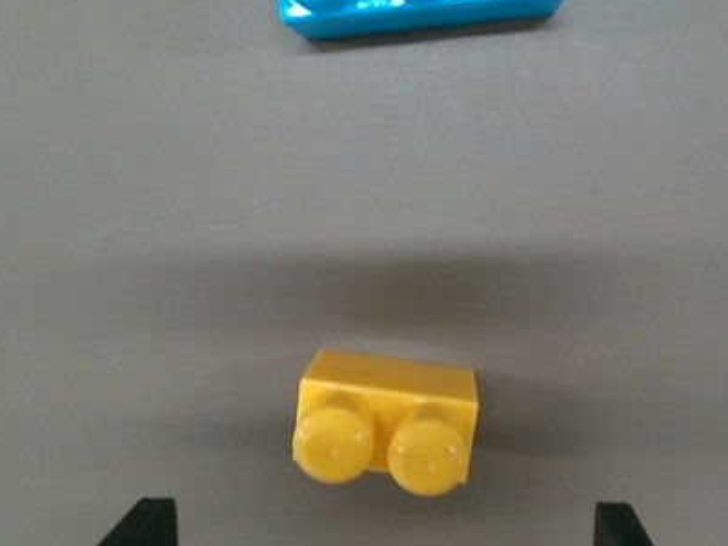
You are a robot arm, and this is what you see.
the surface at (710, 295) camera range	26.4 cm
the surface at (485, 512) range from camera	28.9 cm
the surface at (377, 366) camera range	26.8 cm
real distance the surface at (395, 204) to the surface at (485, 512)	13.1 cm
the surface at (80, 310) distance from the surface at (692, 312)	24.0 cm
